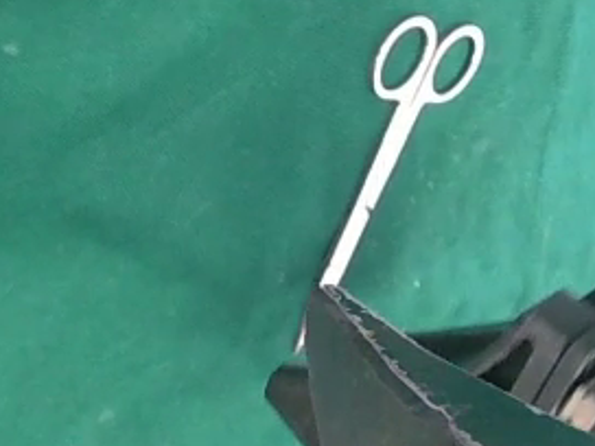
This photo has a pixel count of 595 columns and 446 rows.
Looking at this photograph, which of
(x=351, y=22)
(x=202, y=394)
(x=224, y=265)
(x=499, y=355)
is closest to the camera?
(x=499, y=355)

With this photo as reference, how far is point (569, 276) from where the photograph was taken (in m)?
0.476

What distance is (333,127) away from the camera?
272 millimetres

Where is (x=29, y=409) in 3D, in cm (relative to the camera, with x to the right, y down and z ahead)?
(-7.9, 5.6, 24.8)

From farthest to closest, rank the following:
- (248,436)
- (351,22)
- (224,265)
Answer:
(248,436) → (224,265) → (351,22)

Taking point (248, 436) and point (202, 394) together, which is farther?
point (248, 436)

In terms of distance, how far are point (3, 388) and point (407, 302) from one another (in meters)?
0.187

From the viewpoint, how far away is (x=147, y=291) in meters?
0.255

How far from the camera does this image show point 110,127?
209 millimetres

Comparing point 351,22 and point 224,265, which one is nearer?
point 351,22

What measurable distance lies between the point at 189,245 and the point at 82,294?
3.7 centimetres

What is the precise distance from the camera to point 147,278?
0.251 meters

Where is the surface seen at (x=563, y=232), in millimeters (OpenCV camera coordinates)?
(127, 4, 439)

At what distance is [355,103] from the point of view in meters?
0.272

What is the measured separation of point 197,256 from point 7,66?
99 millimetres

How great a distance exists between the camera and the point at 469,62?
30.1 cm

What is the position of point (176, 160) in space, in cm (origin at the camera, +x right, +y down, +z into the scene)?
(-3.4, -1.7, 23.2)

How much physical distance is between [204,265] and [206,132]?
0.164 feet

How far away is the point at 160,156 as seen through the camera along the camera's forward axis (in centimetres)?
22.7

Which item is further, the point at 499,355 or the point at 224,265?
the point at 224,265

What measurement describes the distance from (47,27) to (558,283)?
0.353 metres

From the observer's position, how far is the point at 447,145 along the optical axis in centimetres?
32.3

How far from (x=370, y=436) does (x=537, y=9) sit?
0.777ft
